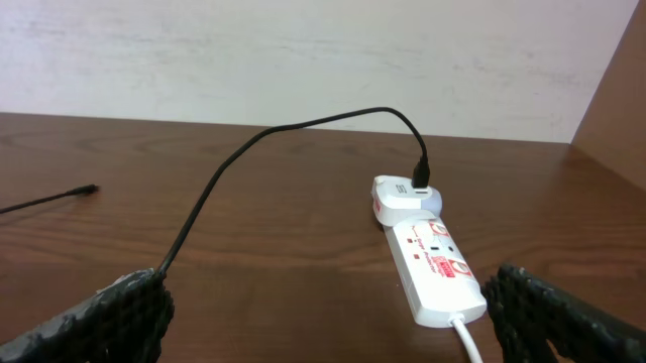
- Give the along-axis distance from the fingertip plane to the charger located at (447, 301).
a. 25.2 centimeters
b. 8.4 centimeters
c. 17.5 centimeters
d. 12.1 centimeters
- d
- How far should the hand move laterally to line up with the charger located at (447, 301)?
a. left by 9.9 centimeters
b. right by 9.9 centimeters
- b
